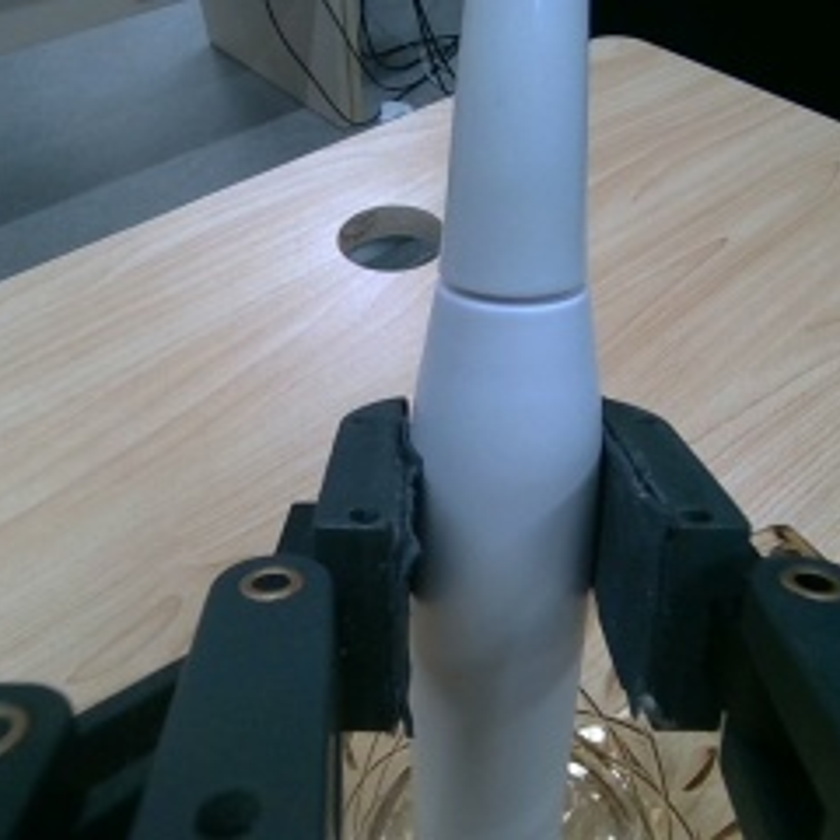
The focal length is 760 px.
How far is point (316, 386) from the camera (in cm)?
28.4
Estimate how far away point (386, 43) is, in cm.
177.7
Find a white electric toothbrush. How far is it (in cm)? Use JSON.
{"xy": [505, 421], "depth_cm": 8.7}
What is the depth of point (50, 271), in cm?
33.3
